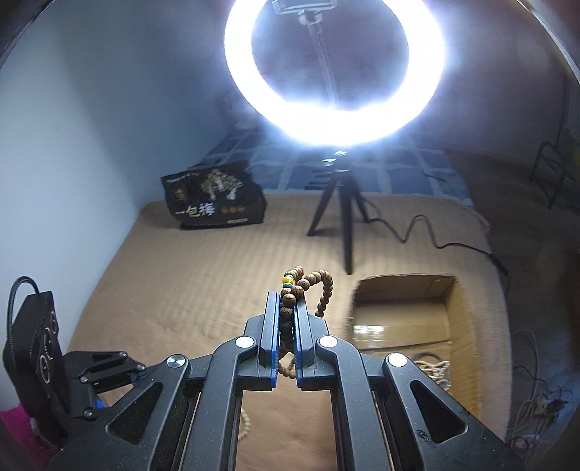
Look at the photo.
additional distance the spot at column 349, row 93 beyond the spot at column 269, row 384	5.9 inches
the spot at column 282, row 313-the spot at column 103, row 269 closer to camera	the spot at column 282, row 313
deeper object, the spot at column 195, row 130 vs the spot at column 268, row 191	the spot at column 195, row 130
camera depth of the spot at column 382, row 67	6.7 inches
